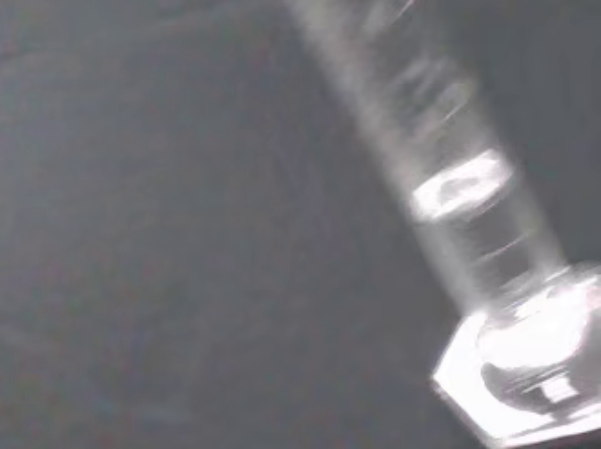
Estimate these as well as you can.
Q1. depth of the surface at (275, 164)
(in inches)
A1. Approx. 17.2 in.

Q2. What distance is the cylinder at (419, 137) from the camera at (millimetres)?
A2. Approx. 245 mm.

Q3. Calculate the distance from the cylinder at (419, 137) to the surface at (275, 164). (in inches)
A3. Approx. 7.7 in.

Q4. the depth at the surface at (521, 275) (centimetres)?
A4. Approx. 27.1 cm.

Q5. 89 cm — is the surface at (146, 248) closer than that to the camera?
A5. Yep.

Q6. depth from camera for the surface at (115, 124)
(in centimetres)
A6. Approx. 51.4 cm.

